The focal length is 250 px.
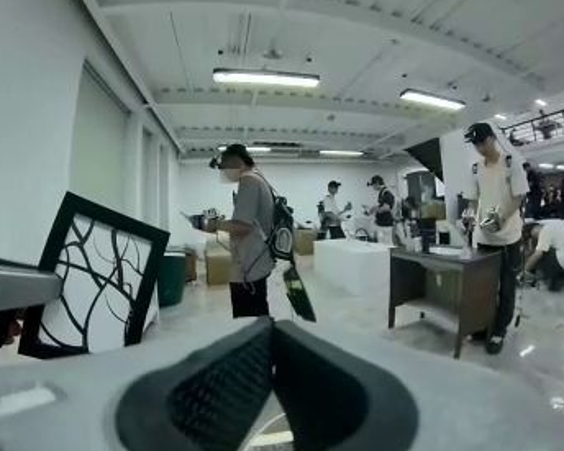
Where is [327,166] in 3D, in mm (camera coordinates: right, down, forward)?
(969, -1245, 5126)

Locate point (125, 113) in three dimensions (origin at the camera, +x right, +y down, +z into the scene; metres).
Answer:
(-2.174, -1.502, 2.840)

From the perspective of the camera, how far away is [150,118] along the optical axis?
3.442 meters

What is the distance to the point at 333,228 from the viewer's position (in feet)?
14.855

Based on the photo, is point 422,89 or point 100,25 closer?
point 100,25

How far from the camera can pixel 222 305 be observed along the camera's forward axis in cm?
301.6

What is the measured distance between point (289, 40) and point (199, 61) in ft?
3.656

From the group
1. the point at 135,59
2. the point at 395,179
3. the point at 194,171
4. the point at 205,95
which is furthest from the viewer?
the point at 395,179

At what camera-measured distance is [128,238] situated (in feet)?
0.757

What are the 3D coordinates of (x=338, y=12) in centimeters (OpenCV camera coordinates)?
(50.8, -179.5, 163.8)

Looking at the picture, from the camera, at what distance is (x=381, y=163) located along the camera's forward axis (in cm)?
537.0

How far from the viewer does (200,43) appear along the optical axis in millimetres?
2141

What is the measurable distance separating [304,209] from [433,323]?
11.020ft

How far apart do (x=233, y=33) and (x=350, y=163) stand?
377.7 centimetres

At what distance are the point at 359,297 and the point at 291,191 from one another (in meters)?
2.635

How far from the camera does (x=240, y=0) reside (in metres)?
1.446

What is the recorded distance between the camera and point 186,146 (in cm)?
463.4

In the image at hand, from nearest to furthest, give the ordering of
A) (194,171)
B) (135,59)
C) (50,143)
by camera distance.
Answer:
(50,143) < (135,59) < (194,171)

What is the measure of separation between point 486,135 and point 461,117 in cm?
378.7

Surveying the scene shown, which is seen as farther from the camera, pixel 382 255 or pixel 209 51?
pixel 382 255

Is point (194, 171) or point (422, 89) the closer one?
point (422, 89)

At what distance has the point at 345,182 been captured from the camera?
5.261 meters

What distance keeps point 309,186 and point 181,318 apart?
355.4 cm
